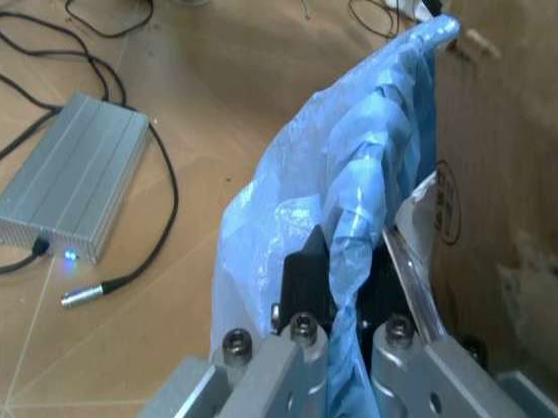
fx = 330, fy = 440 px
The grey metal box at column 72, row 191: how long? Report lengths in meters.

It comes to about 0.24 meters.

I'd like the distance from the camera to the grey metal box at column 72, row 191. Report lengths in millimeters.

The grey metal box at column 72, row 191 sits about 511 millimeters away.

